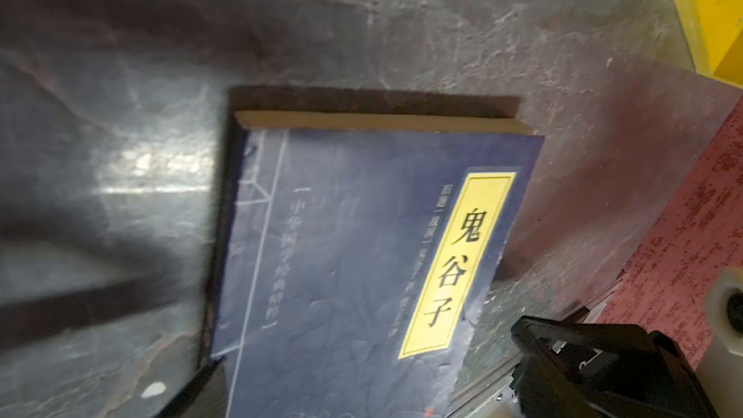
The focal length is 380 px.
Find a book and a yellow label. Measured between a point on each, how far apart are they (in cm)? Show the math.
Book: pixel (373, 204), depth ≈ 12.1 cm
Yellow label: pixel (482, 195), depth ≈ 15.2 cm
Difference across the image ≈ 4.3 cm
Depth difference = 15.2 − 12.1 = 3.1 cm
Distance = √(difference across the image² + depth difference²) = √(4.3² + 3.1²) = 5.3 cm
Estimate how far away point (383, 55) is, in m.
0.107
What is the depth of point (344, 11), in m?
0.093
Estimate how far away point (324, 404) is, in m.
0.158
